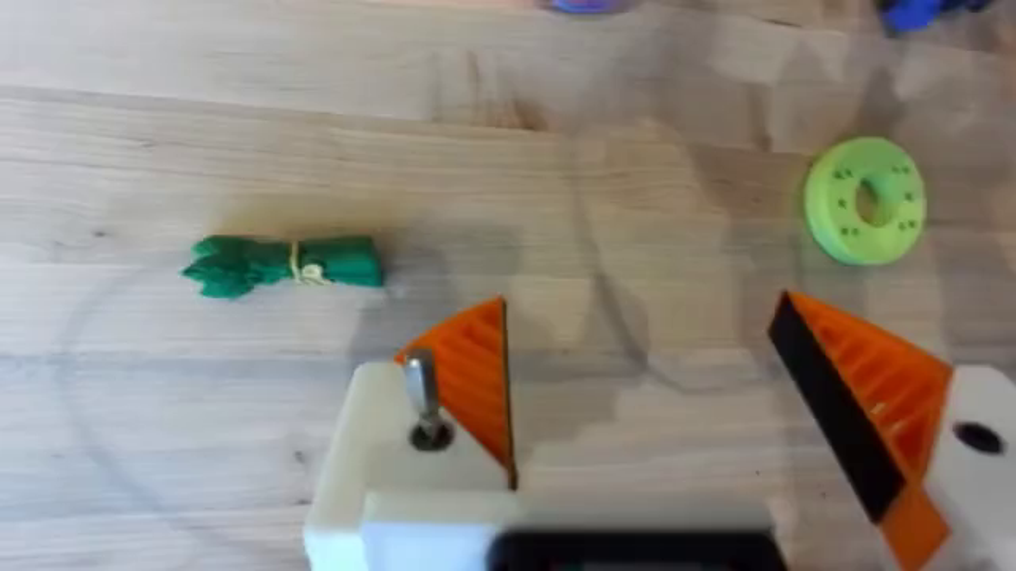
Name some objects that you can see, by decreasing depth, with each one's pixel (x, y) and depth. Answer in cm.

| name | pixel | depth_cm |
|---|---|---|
| lime green ring | [832, 183] | 39.5 |
| green cloth bundle | [227, 267] | 30.1 |

